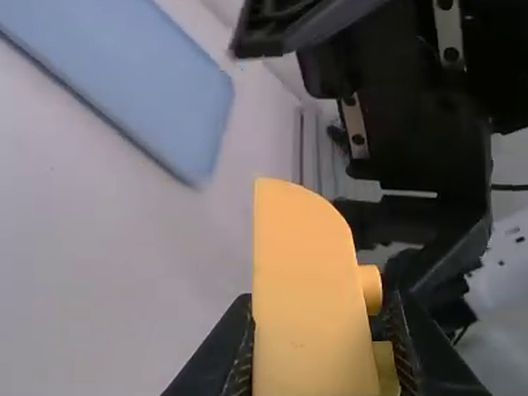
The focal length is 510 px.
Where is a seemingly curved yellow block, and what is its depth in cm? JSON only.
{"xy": [322, 383], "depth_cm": 7.4}
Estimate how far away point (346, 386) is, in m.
0.07
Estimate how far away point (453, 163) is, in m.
0.20
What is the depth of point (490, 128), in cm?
19.6
